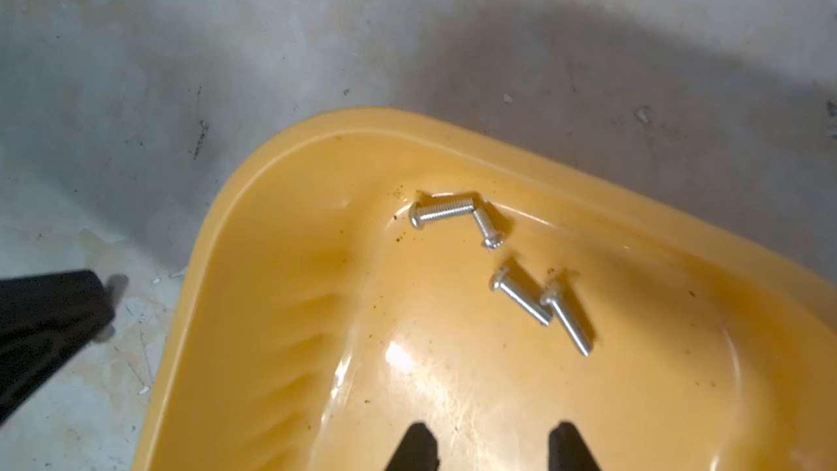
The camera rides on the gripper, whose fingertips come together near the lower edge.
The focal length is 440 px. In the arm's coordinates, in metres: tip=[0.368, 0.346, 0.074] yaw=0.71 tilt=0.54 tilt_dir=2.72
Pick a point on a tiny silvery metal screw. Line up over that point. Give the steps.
Tiny silvery metal screw: pixel (500, 284)
Where the gripper would land: (521, 364)
Offset right in the image ≈ -0.006 m
Offset up in the image ≈ 0.026 m
Image right, in the arm's axes = (cos(yaw), sin(yaw)) = (cos(0.71), sin(0.71)) = (0.758, 0.652)
Image up, in the arm's axes = (-sin(yaw), cos(yaw)) = (-0.652, 0.758)
Move = offset right * image right + offset up * image up = -0.006 * (0.758, 0.652) + 0.026 * (-0.652, 0.758) = (-0.021, 0.016) m
Goal = tip + move = (0.368, 0.346) + (-0.021, 0.016) = (0.347, 0.362) m
Distance to move = sqrt((-0.021)^2 + 0.016^2) = 0.026 m
Lined up to begin with (within 0.02 m)? 0.026 >= 0.02, so no
